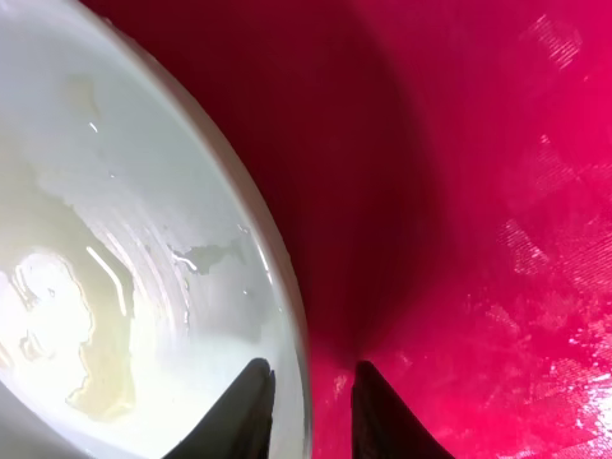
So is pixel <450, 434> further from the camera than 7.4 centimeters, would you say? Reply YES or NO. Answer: YES
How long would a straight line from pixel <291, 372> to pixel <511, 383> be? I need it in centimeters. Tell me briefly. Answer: From pixel <291, 372> to pixel <511, 383> it is 5.1 centimeters.
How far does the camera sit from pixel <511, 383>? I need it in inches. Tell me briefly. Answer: From the viewpoint of this photo, pixel <511, 383> is 3.5 inches away.
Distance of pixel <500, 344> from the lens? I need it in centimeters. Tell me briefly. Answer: From the viewpoint of this photo, pixel <500, 344> is 8.8 centimeters away.
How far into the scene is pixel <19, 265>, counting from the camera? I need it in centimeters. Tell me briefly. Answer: The estimated depth of pixel <19, 265> from the camera is 13.3 centimeters.
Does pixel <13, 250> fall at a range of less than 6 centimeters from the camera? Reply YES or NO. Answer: NO
